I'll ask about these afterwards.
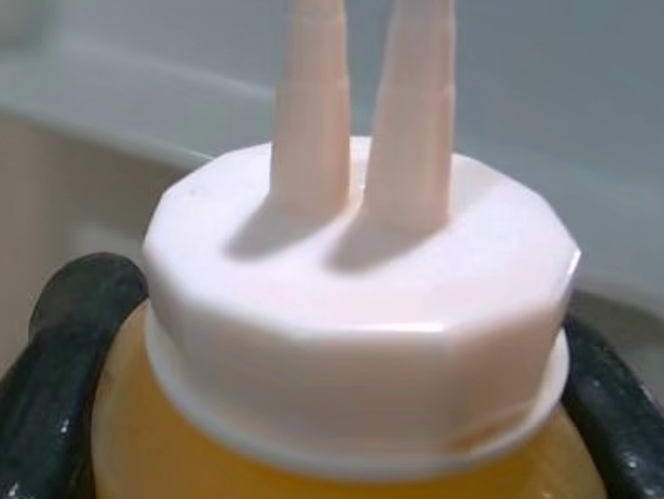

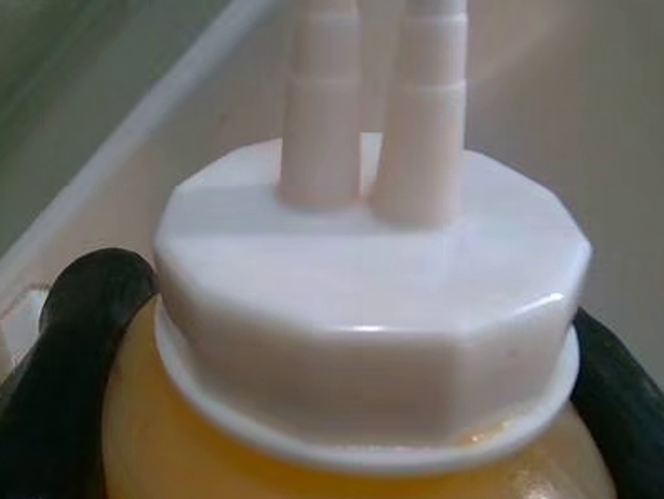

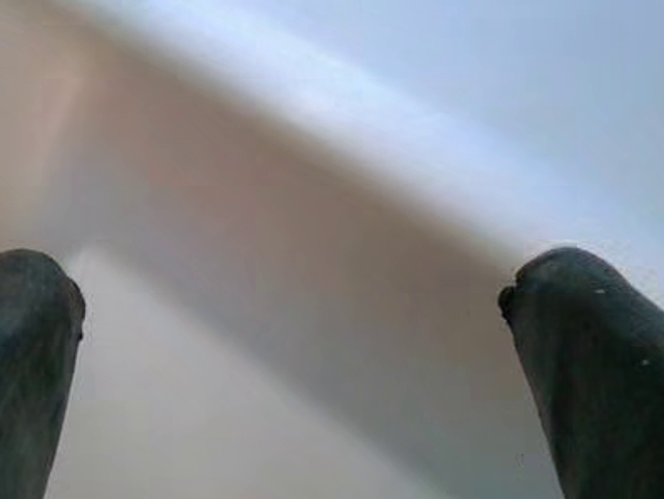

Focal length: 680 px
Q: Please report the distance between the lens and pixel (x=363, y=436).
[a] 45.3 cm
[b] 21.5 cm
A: b
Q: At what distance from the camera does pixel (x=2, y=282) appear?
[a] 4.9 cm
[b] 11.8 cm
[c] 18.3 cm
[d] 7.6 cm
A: d
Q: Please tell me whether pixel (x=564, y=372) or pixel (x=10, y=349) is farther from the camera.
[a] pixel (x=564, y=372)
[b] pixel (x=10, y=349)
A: a
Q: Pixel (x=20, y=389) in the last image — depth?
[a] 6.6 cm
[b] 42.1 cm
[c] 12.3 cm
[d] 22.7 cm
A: a
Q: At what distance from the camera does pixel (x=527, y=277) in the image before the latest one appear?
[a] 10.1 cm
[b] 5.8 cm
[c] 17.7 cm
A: b
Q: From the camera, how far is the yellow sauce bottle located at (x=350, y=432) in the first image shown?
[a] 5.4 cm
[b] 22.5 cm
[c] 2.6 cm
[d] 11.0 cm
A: a
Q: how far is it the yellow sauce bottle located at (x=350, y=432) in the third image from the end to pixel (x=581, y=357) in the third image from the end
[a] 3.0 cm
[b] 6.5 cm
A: a
